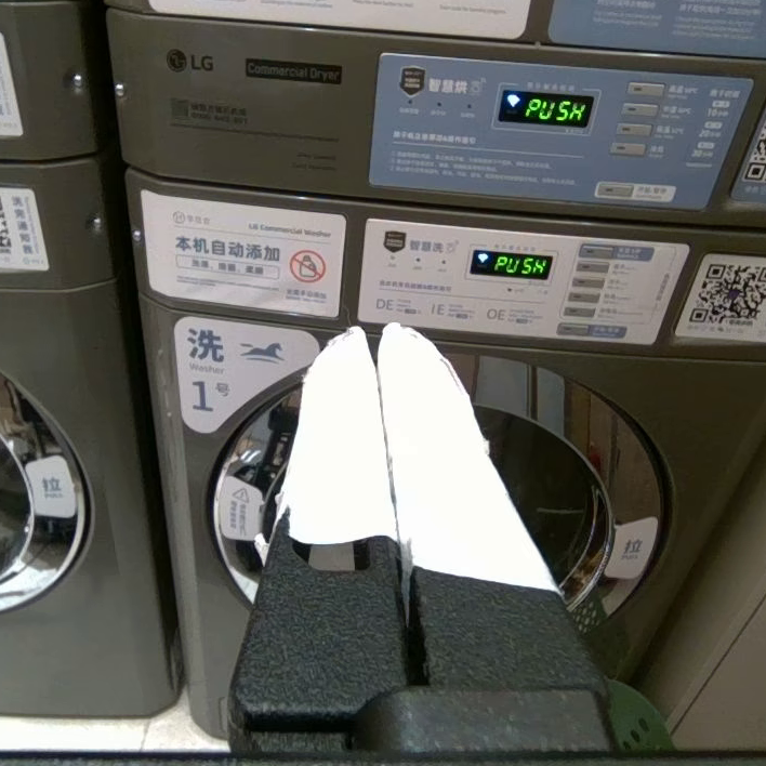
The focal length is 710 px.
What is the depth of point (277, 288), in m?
0.672
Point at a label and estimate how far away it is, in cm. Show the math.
Position in the image: (234, 255)
Edge pixels: (145, 243), (342, 267)
Size in pixels = √((342 − 145)² + (267 − 243)²) = 198 px
Actual size ≈ 19.0 cm
Depth = focal length × actual size / size in pixels = 710 × 19.0 / 198 = 68.1 cm
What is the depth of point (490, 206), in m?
0.599
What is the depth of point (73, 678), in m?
1.150
